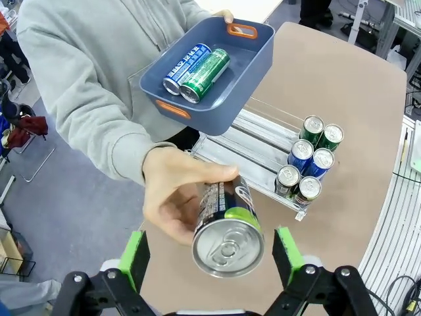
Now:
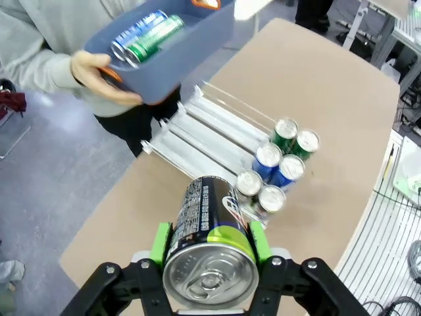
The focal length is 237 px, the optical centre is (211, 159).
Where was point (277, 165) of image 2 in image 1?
[311, 158]
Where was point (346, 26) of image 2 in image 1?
[349, 17]
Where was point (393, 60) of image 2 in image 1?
[398, 47]
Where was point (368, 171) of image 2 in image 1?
[387, 155]
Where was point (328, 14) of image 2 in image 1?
[330, 7]
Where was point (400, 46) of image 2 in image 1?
[402, 31]
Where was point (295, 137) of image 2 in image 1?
[322, 132]
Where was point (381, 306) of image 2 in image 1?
[412, 279]
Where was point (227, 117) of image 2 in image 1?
[257, 120]
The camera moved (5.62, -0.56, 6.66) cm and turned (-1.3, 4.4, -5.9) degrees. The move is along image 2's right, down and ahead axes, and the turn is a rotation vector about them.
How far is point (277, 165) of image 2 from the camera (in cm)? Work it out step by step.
Match in image 1: (311, 158)
Lens distortion: too large to triangulate
Depth ~ 46.0 cm
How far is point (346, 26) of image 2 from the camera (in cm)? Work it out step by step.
Match in image 1: (349, 17)
Lens distortion: too large to triangulate
Depth ~ 208.9 cm
